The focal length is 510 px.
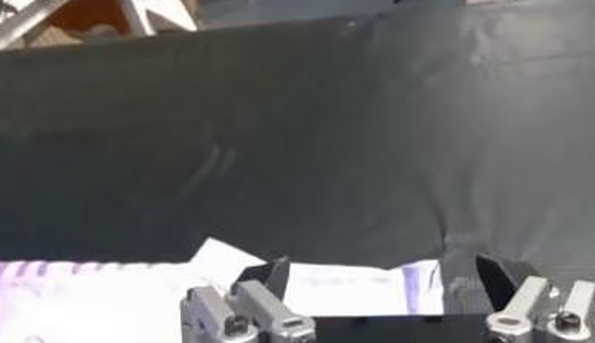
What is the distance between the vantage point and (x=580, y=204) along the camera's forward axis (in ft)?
0.970

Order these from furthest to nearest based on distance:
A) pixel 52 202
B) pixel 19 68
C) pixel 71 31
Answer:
pixel 71 31, pixel 19 68, pixel 52 202

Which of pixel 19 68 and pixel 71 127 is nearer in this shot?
pixel 71 127

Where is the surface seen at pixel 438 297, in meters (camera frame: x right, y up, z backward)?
(0.080, -0.071, -0.279)

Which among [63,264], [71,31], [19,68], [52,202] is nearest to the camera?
[63,264]

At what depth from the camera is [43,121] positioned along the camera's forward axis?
1.801ft

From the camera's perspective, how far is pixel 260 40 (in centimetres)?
56.4

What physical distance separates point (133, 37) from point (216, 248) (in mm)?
408

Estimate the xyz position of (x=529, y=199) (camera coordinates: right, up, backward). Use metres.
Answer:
(0.150, -0.018, -0.310)

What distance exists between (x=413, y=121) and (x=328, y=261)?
144 millimetres

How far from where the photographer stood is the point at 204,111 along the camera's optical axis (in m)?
0.487

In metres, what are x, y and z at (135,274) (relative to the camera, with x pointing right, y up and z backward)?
(-0.102, -0.065, -0.340)

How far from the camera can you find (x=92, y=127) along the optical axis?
514 mm

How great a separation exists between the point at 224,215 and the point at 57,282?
0.368 feet

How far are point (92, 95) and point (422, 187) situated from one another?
1.264 feet

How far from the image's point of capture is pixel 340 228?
0.336m

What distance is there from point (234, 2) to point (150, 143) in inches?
103.19

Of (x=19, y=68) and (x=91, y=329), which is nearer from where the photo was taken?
(x=91, y=329)

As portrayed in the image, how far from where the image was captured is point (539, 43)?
430mm

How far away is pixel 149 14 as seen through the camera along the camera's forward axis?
131.2cm

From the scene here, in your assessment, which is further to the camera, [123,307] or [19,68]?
[19,68]

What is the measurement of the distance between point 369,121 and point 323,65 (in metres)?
0.110

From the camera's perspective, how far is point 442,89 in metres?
0.418
